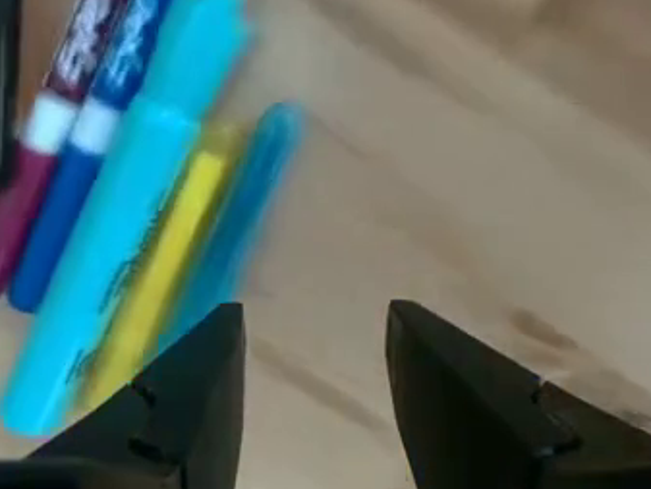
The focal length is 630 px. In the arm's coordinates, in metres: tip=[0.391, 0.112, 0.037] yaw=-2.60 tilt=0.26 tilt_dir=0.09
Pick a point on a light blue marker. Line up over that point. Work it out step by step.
Light blue marker: pixel (124, 209)
Going straight down, the gripper lands at: (353, 243)
Gap right in the picture ≈ -0.054 m
Gap up in the picture ≈ 0.009 m
Picture right, in the arm's axes = (cos(yaw), sin(yaw)) = (cos(-2.60), sin(-2.60)) = (-0.857, -0.516)
Picture up, in the arm's axes = (-sin(yaw), cos(yaw)) = (0.516, -0.857)
Move = gap right × picture right + gap up × picture up = -0.054 × (-0.857, -0.516) + 0.009 × (0.516, -0.857) = (0.051, 0.020) m
Target = tip + move = (0.391, 0.112) + (0.051, 0.020) = (0.442, 0.132) m
Distance to move = √(0.051² + 0.020²) = 0.055 m
Lined up before the move (within 0.02 m)? 0.055 ≥ 0.02, so no
